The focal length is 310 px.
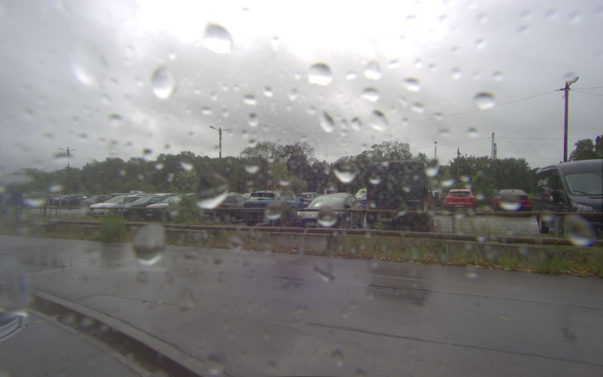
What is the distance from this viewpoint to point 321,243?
24.0 ft

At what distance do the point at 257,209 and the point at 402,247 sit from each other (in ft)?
20.3

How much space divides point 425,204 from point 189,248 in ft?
23.1

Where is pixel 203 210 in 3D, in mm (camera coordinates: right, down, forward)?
(-4011, 635, 12638)

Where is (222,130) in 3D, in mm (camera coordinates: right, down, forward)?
(-8781, -6753, 34221)

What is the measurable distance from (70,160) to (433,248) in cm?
5610

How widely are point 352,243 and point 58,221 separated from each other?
509 inches

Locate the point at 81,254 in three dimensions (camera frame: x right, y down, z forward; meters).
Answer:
(-5.55, 1.44, 7.77)

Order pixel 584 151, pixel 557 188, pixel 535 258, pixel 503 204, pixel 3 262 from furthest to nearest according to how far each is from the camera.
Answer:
1. pixel 584 151
2. pixel 503 204
3. pixel 557 188
4. pixel 3 262
5. pixel 535 258

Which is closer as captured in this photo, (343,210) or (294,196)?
(343,210)

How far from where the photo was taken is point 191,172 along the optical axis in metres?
13.0

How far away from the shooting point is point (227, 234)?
8810 millimetres

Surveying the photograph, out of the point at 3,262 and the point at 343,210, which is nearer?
the point at 3,262

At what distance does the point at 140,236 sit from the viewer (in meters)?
10.0

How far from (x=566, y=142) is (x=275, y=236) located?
2270 cm

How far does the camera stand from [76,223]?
13.9 meters

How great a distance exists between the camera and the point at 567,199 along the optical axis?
870 centimetres

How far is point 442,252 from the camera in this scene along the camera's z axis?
255 inches

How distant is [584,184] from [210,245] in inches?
451

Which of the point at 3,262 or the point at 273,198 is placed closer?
the point at 3,262

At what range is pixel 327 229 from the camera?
28.5ft

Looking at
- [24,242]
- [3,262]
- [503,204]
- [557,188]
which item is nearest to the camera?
[3,262]

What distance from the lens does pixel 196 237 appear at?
9.09 metres
